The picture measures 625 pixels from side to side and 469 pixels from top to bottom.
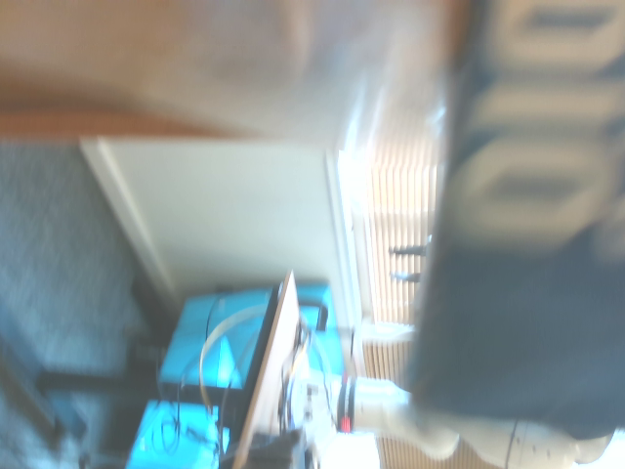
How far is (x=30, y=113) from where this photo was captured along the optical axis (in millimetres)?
556

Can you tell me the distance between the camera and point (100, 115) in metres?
0.55

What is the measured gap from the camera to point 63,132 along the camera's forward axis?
54.7 cm
